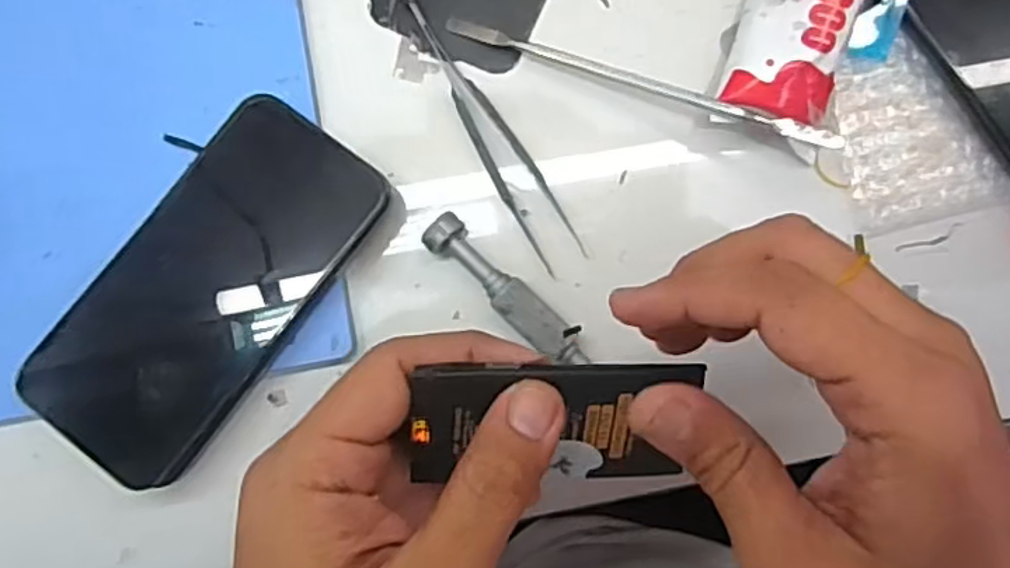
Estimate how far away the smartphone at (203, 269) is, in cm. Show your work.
Edges: (338, 141), (78, 450)
Actual size across the view: about 15.4 cm
Size in pixels = sqrt((338 - 78)^2 + (450 - 141)^2) = 404 px
Focal length: about 790 px
Depth = focal length * actual size / size in pixels = 790 * 15.4 / 404 = 30.1 cm
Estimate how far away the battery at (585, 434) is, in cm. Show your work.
Edges: (408, 388), (702, 388)
Actual size across the view: about 9.1 cm
Size in pixels = 702 - 408 = 294 px
Depth = focal length * actual size / size in pixels = 790 * 9.1 / 294 = 24.5 cm
